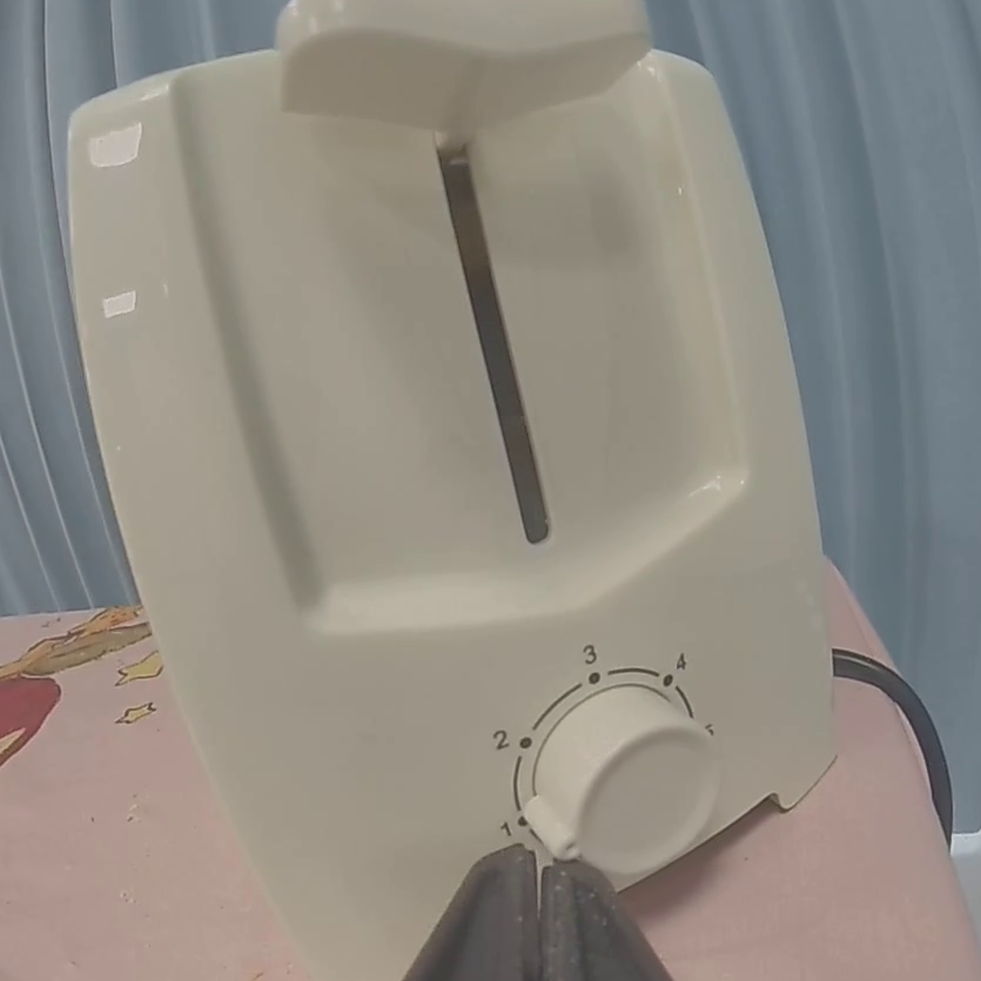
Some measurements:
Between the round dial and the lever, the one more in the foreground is the lever.
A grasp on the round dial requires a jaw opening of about 0.030 m.
